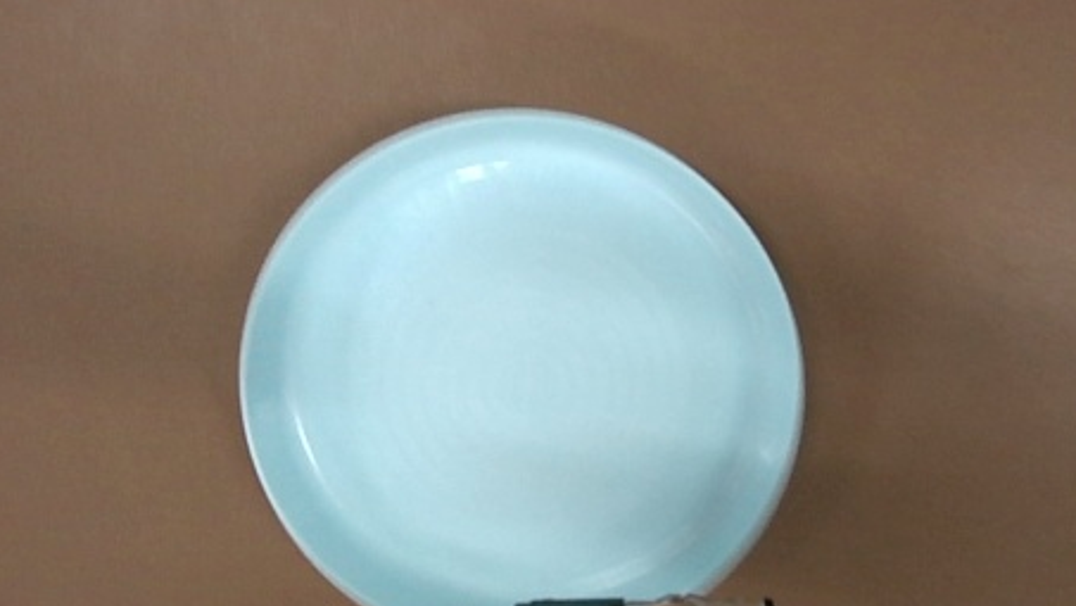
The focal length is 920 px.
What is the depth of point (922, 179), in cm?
31.5
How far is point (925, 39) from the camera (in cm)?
30.4
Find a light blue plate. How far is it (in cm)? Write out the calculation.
Location: (523, 352)
Endpoints: (248, 433), (786, 302)
Size in pixels = √((786 − 248)² + (433 − 302)²) = 554 px
True size ≈ 18.3 cm
Depth = focal length × true size / size in pixels = 920 × 18.3 / 554 = 30.4 cm
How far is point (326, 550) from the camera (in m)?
0.318
